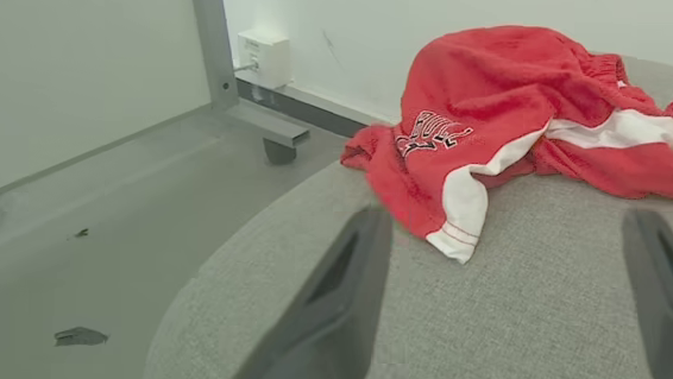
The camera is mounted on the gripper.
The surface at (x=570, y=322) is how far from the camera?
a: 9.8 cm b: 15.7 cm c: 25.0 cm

c: 25.0 cm

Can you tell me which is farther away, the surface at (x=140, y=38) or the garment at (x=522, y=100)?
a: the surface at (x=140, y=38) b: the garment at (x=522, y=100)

a: the surface at (x=140, y=38)

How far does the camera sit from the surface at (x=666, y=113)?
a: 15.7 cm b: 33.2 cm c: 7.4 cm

b: 33.2 cm

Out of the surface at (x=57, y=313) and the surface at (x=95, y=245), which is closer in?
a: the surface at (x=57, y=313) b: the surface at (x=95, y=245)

a: the surface at (x=57, y=313)

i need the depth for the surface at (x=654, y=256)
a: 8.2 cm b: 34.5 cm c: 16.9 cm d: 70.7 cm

a: 8.2 cm

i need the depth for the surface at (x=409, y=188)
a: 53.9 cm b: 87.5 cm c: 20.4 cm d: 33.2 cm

d: 33.2 cm

